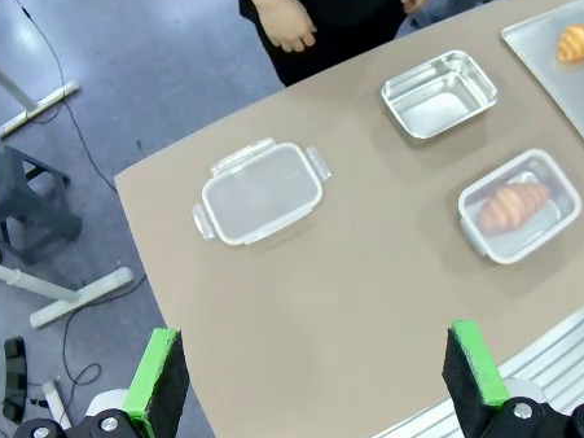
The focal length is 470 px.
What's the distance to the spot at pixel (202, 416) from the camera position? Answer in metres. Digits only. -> 1.52
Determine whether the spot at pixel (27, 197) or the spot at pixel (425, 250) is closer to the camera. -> spot at pixel (425, 250)
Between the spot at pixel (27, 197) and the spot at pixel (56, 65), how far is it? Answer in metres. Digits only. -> 1.01
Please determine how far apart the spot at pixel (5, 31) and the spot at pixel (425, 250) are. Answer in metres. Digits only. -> 2.78
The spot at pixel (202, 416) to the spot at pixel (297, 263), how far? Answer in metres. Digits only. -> 1.04
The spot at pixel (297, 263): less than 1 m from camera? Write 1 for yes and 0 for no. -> 1
